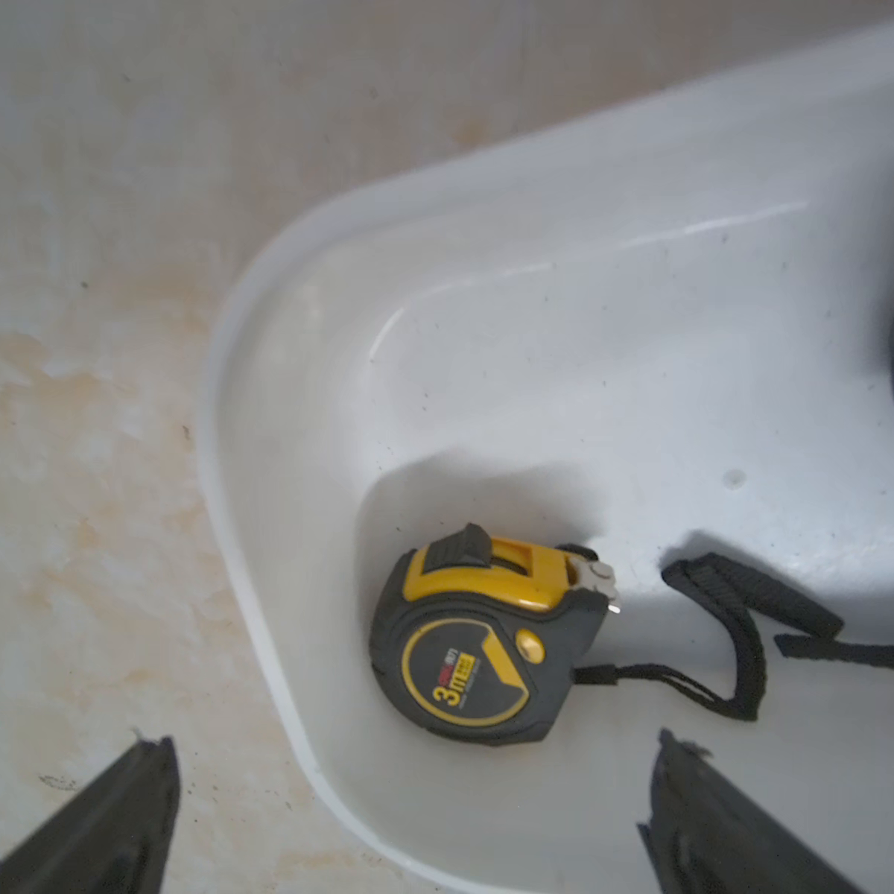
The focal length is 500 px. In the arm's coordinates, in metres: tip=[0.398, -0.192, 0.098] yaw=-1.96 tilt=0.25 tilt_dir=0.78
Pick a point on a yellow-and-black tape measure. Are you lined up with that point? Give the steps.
Yellow-and-black tape measure: at (491, 609)
Spot straight below the gripper: (430, 602)
Gap right in the image ≈ 0.017 m
Gap up in the image ≈ 0.001 m
Image right, in the arm's axes = (cos(yaw), sin(yaw)) = (cos(-1.96), sin(-1.96)) = (-0.379, -0.925)
Image up, in the arm's axes = (-sin(yaw), cos(yaw)) = (0.925, -0.379)
Move = gap right × image right + gap up × image up = 0.017 × (-0.379, -0.925) + 0.001 × (0.925, -0.379) = (-0.006, -0.016) m
Goal = tip + move = (0.398, -0.192) + (-0.006, -0.016) = (0.392, -0.208) m
Length of the move = √((-0.006)² + (-0.016)²) = 0.017 m
Lined up (within 0.02 m)? 0.017 < 0.02, so yes
